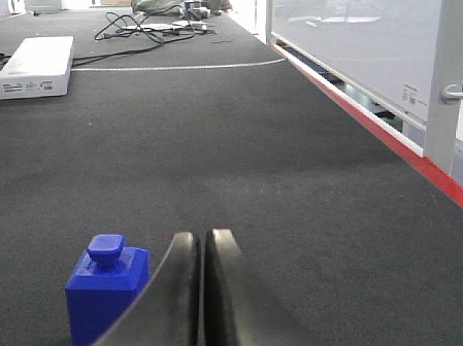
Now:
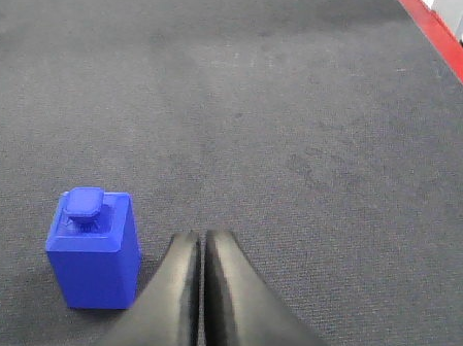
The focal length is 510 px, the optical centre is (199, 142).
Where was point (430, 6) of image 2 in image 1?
[421, 154]
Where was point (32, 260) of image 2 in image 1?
[46, 334]
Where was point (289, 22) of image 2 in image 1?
[294, 163]
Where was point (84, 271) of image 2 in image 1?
[99, 317]
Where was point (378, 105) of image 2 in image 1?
[381, 220]
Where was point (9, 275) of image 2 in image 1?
out of view
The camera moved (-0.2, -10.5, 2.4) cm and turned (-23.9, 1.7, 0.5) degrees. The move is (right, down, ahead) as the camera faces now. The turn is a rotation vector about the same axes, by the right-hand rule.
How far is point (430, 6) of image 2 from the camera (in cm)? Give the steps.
In image 1: (421, 154)
Lens distortion: small
With the camera's turn undone = (421, 154) rotated by (23.9, -1.7, -0.5) degrees = (420, -71)
Parallax in y = -71 − 6 = -77 px
Pixels from centre = -71 − 142 = -213 px
Depth = (focal length × move down − pixels from centre × move ahead) ÷ parallax = (510 × (-10.5) − (-213) × 2.4) ÷ (-77) = (-5355 − (-511.2)) ÷ (-77) = -4843.8 ÷ (-77) = 62.9 cm
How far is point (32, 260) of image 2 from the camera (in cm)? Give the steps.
In image 1: (46, 334)
Lens distortion: small
With the camera's turn undone = (46, 334) rotated by (23.9, -1.7, -0.5) degrees = (40, 115)
Parallax in y = 115 − 260 = -145 px
Pixels from centre = 115 − 142 = -27 px
Depth = (focal length × move down − pixels from centre × move ahead) ÷ parallax = (510 × (-10.5) − (-27) × 2.4) ÷ (-145) = (-5355 − (-64.8)) ÷ (-145) = -5290.2 ÷ (-145) = 36.5 cm
